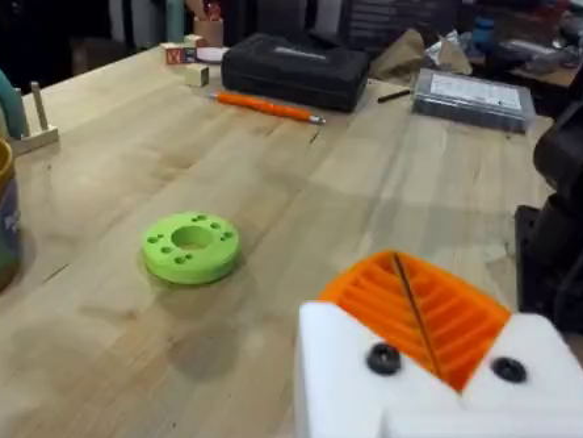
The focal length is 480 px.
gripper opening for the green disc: 8.4 centimetres
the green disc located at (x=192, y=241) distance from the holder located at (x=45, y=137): 27.4 centimetres
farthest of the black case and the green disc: The black case
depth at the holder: 58.3 centimetres
